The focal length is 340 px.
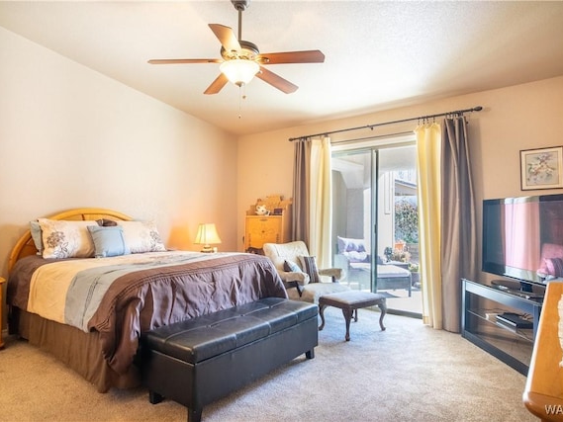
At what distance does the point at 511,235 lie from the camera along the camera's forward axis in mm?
3055

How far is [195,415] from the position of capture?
1866 mm

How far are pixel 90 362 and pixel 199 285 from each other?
33.0 inches

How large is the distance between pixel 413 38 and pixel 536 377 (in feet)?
8.86

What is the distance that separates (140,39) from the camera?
3.01m

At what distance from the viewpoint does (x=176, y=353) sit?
1.91 meters

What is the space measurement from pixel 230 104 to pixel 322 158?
149 cm

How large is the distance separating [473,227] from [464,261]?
38 centimetres

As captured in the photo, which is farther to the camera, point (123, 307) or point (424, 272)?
point (424, 272)

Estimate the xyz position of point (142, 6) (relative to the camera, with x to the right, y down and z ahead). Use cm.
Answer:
(-105, -155, 256)

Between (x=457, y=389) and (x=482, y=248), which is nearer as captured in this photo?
(x=457, y=389)

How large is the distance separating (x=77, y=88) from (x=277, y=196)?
296 cm

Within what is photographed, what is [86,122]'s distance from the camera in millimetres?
3744

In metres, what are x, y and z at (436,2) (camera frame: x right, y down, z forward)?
(1.07, -1.44, 2.32)

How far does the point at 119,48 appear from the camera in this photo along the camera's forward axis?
3.23 metres

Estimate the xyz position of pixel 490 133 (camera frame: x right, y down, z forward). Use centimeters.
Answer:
(225, -83, 362)

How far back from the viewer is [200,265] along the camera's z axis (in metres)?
2.62

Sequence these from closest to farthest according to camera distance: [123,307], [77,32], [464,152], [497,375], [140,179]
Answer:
1. [123,307]
2. [497,375]
3. [77,32]
4. [464,152]
5. [140,179]

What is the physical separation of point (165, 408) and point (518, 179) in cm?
377

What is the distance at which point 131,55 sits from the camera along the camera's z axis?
3.35 m

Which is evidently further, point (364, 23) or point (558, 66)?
point (558, 66)

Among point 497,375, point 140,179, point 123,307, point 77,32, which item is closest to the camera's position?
point 123,307

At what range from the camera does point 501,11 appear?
2.37m
